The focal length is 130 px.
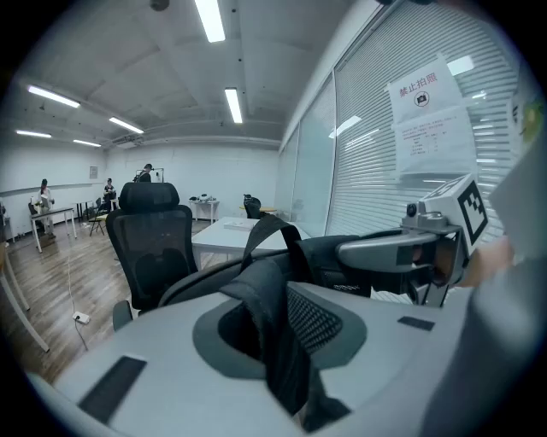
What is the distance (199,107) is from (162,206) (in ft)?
12.660

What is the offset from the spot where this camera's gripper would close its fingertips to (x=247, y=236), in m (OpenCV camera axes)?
(-0.216, 0.096, 0.907)

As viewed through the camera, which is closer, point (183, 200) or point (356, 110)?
point (356, 110)

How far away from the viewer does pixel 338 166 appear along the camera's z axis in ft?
2.693

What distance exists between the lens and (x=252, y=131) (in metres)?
3.296

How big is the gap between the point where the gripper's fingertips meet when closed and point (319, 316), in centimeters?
5.0

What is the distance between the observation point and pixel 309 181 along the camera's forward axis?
134.3 cm

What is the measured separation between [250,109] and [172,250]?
3.921 m

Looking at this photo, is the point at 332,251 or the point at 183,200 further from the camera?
the point at 183,200

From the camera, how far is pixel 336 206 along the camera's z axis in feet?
2.741

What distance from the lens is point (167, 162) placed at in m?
3.653

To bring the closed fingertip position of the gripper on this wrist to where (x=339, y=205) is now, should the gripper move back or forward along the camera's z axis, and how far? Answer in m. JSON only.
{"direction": "forward", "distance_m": 0.691}

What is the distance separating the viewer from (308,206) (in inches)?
53.30

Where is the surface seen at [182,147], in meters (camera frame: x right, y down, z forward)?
(-3.155, -2.482, 3.605)

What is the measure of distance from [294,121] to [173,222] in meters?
2.556

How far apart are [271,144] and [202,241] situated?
3702mm

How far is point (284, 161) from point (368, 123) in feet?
8.498

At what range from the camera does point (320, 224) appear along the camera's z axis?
3.417 ft

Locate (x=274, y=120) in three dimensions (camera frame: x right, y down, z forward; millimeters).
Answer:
(41, -2663, 3018)

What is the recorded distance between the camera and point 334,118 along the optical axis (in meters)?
0.806

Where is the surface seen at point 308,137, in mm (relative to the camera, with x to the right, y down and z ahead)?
(438, -993, 1406)

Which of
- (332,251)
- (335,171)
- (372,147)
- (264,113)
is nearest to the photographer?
(332,251)

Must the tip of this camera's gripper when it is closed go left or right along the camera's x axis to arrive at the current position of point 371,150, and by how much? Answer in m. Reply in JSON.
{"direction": "right", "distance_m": 0.493}

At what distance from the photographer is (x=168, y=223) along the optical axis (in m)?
0.673

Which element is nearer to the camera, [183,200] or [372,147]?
[372,147]

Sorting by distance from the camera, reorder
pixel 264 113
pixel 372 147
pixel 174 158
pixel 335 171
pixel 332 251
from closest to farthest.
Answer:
pixel 332 251, pixel 372 147, pixel 335 171, pixel 264 113, pixel 174 158

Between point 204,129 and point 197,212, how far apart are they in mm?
2720
